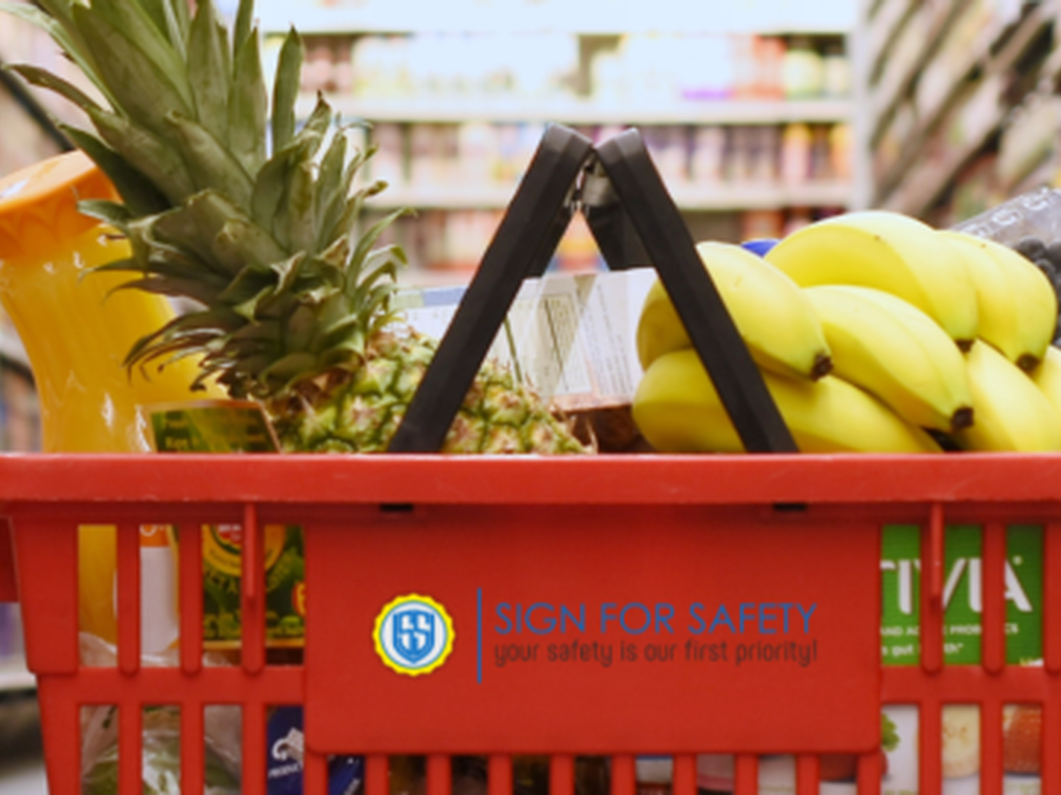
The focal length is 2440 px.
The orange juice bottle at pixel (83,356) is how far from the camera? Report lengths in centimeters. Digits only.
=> 104.0
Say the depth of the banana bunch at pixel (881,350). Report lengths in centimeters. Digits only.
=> 77.7
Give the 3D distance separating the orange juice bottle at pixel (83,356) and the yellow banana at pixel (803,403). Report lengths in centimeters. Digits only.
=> 38.7
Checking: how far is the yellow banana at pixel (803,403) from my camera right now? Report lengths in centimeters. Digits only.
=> 77.7
